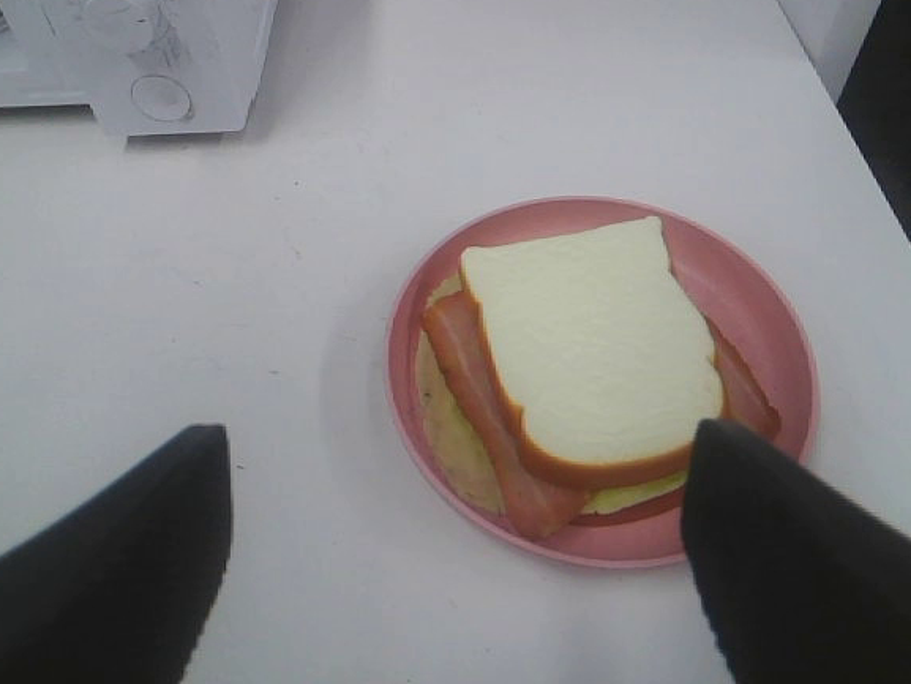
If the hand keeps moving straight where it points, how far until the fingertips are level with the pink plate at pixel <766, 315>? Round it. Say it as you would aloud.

Twenty-seven centimetres.

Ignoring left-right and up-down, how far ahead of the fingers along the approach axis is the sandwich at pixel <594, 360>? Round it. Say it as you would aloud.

Twenty-two centimetres.

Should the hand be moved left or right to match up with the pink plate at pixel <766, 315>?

Right.

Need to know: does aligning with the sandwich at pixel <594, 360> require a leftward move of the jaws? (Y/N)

N.

